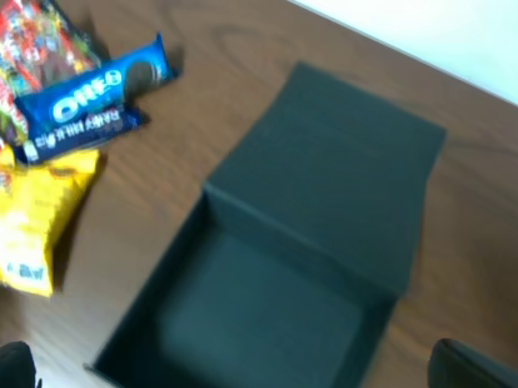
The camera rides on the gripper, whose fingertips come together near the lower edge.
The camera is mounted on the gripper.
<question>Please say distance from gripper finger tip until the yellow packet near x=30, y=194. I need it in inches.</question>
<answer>I'd put it at 14.8 in.</answer>
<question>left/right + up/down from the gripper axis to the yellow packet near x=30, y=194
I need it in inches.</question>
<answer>Shift 7.8 in to the left and 2.9 in down.</answer>
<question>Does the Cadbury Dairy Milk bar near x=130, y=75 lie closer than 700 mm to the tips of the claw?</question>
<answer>yes</answer>
